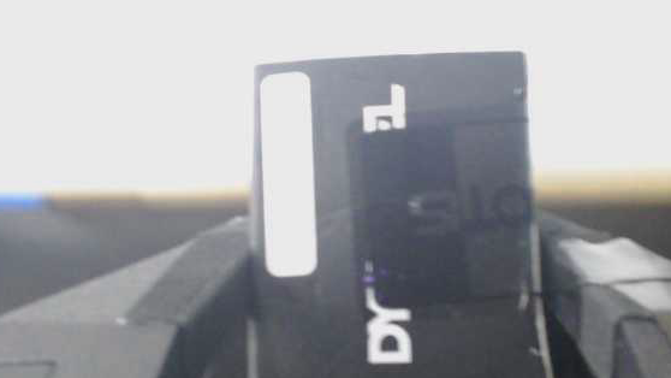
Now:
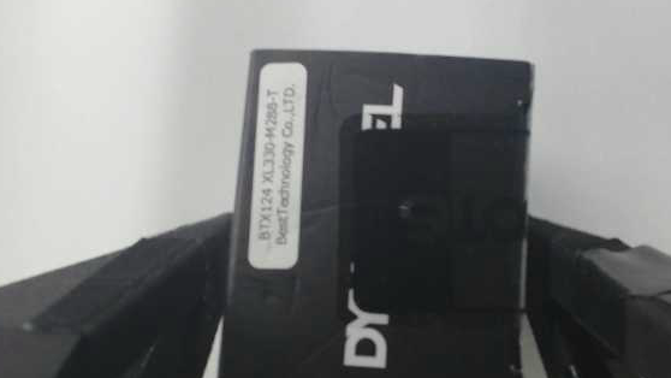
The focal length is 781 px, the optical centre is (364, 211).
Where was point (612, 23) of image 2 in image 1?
out of view
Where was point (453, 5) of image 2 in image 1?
out of view
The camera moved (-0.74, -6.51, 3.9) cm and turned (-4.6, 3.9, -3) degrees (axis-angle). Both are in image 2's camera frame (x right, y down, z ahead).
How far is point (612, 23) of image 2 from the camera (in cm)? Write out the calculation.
Match in image 1: out of view, so can't triangulate
Depth ≈ 18.7 cm
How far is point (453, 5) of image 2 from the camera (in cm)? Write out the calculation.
Match in image 1: out of view, so can't triangulate
Depth ≈ 18.9 cm
